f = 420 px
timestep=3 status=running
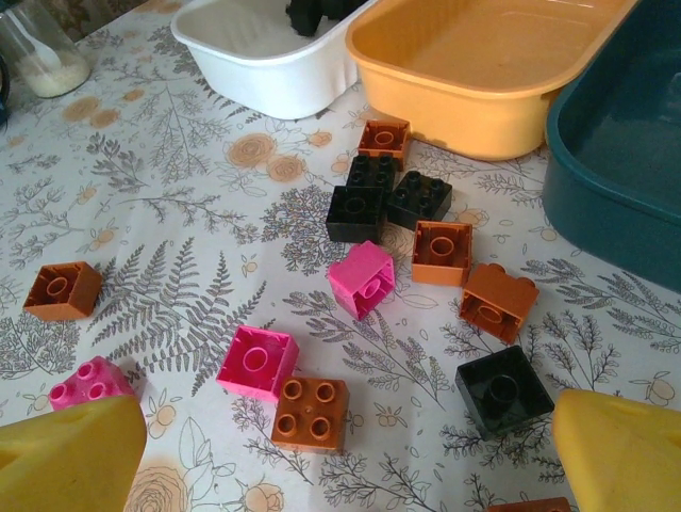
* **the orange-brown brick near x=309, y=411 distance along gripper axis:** 0.077 meters.
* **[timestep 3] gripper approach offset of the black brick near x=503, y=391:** 0.073 meters.
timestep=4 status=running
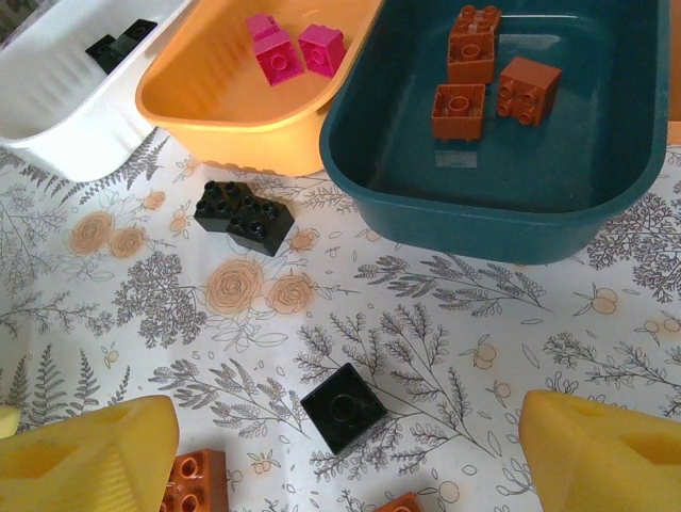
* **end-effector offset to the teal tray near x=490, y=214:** Right: 0.064 meters, then up: 0.011 meters, then forward: 0.103 meters.
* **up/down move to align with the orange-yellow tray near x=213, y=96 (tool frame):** Up: 0.045 meters.
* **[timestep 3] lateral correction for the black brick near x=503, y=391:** Right.
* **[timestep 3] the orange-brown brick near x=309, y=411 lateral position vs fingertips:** Left: 0.016 meters.
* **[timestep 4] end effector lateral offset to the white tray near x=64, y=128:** Left: 0.202 meters.
